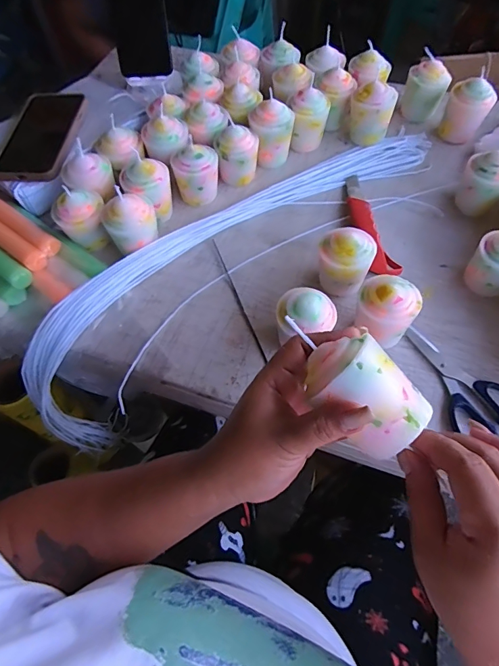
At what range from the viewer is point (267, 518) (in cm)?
57.4

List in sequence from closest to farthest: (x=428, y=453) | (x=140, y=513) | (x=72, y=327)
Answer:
(x=428, y=453), (x=140, y=513), (x=72, y=327)

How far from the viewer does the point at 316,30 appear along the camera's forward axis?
1.641 m

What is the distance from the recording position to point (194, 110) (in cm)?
51.7

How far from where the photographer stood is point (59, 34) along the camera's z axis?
121.4 centimetres

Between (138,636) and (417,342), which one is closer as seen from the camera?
(138,636)

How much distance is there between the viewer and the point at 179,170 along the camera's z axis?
489 millimetres

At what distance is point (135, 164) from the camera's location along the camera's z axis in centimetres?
46.6

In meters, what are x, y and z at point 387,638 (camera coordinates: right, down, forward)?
(0.137, 0.303, 0.401)

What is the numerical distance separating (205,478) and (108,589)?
8.0 centimetres

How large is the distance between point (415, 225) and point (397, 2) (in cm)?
144.8

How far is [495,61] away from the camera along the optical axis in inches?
30.68

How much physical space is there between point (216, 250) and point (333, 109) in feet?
0.875

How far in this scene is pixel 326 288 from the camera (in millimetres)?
455

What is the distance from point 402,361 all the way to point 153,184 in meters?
0.337

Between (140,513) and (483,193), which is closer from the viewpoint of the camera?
(140,513)

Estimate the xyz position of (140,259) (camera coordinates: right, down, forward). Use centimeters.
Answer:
(-12.1, -8.2, 44.8)

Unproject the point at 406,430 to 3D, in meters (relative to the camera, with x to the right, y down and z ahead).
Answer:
(0.089, 0.055, 0.228)

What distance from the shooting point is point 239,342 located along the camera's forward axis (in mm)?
428

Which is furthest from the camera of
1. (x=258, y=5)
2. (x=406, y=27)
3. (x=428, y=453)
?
(x=406, y=27)

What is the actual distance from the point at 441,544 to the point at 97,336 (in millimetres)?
363

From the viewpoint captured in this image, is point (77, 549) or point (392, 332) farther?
point (392, 332)

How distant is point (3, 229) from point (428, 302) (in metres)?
0.482
